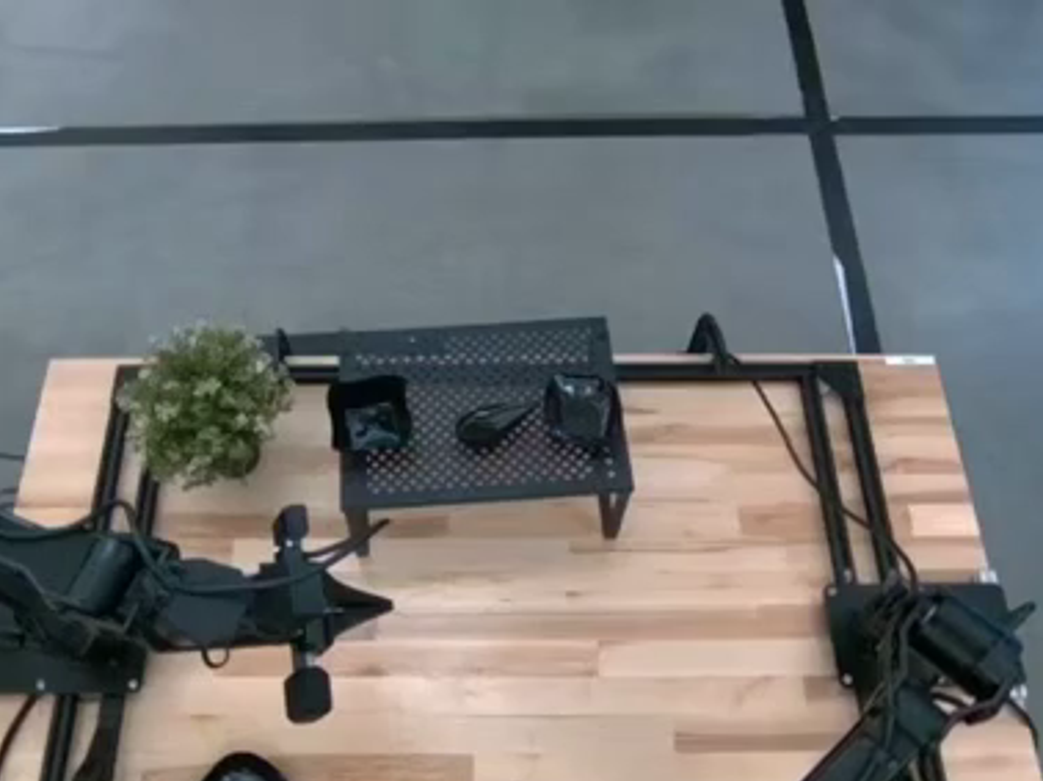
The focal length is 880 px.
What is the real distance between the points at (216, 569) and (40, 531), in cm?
16.0
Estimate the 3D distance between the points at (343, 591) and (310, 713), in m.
0.11
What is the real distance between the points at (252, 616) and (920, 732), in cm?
50.8
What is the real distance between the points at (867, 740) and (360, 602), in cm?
42.7
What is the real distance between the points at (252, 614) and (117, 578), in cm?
10.8
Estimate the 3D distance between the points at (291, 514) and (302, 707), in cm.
16.5
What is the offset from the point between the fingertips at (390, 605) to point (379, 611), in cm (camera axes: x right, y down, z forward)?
-0.8, 0.3, -1.5
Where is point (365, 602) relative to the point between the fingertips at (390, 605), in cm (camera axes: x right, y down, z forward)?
-2.1, -0.4, -1.0
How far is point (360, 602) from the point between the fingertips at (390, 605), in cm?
2.9
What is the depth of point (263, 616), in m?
0.71
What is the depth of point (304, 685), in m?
0.72
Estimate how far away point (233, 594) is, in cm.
64.7
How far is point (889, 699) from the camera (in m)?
0.62
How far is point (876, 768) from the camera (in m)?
0.63
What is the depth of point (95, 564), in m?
0.68
